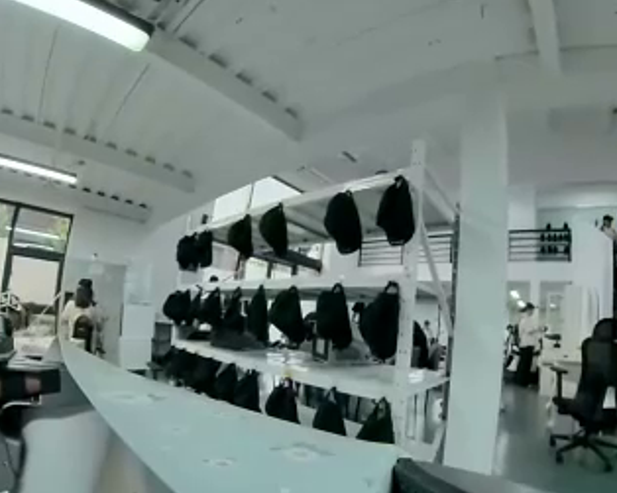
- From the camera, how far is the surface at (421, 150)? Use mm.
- Close to 1108 millimetres.
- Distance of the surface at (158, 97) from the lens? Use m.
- Around 2.413 metres.
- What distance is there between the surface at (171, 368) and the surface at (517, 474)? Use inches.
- I get 98.8 inches.
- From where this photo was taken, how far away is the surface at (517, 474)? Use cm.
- Looks like 122.4 centimetres.
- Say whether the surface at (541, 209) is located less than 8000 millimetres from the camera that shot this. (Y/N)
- Y
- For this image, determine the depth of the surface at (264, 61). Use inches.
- Approximately 77.4 inches.
